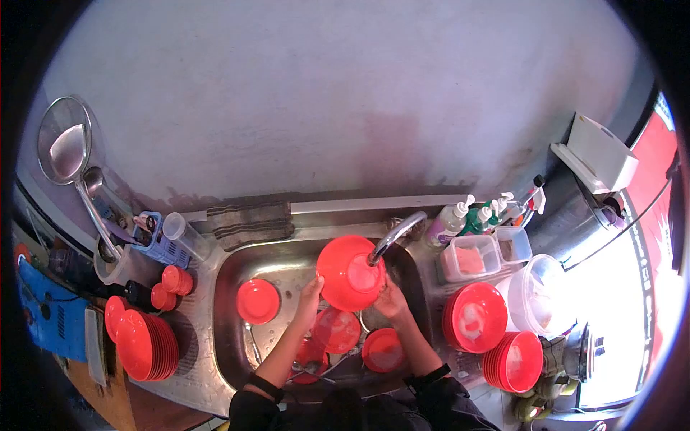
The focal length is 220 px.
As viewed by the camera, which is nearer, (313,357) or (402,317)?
(402,317)

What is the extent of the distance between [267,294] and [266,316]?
2.78 inches

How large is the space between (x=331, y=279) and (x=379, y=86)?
0.393 metres

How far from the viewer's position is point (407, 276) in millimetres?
676

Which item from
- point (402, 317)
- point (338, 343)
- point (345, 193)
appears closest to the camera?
point (402, 317)

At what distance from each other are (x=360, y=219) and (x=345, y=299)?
20.6 cm

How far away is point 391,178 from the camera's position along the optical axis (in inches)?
24.64

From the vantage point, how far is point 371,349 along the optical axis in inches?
21.91

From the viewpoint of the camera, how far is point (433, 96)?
39.2cm

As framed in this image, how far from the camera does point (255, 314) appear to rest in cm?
59.6

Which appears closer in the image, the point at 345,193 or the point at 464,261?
the point at 464,261

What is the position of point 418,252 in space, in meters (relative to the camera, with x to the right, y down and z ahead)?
(0.192, 0.089, 0.590)

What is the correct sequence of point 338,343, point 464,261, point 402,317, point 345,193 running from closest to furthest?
point 402,317
point 464,261
point 338,343
point 345,193

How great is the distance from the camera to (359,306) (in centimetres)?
46.5

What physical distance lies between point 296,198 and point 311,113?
28.9cm

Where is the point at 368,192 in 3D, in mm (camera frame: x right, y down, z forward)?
(61, -87, 677)

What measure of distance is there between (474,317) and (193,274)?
0.750 m

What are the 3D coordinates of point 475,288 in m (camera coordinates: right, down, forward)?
(0.289, 0.154, 0.427)

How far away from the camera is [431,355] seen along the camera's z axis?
14.41 inches

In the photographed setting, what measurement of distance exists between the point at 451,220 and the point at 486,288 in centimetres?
19.1

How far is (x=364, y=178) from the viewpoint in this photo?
0.617m

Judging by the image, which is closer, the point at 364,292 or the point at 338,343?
the point at 364,292

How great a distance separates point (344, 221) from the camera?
57.1 cm
